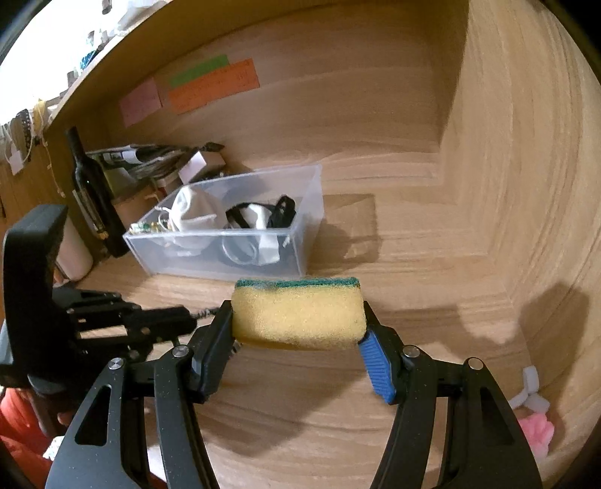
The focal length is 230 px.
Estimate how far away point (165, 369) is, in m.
0.062
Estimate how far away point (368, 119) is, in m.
0.346
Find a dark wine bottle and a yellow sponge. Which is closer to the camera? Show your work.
Dark wine bottle: at (103, 211), depth ≈ 33.1 cm
Yellow sponge: at (311, 313), depth ≈ 9.6 cm
Comparison: 9.6 < 33.1
Answer: yellow sponge
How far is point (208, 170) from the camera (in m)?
0.412
